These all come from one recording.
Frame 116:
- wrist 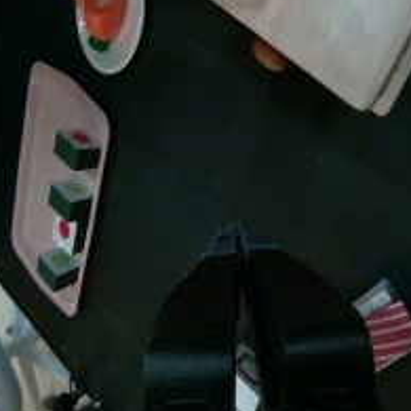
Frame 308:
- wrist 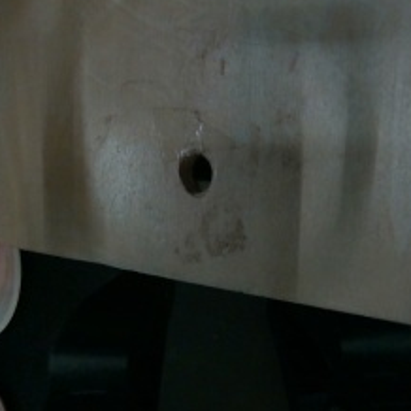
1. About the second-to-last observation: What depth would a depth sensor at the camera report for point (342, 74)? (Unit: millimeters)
147
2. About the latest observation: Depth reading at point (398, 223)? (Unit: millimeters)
67
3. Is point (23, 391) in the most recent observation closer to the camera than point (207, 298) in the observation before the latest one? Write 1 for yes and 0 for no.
0
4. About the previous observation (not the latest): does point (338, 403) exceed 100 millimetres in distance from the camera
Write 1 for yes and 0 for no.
0
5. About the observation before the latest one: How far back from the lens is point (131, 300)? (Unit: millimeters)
408
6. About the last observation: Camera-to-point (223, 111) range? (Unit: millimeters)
73
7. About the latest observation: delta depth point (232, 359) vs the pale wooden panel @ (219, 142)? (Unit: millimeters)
128
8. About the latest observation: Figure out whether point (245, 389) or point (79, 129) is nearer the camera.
point (79, 129)
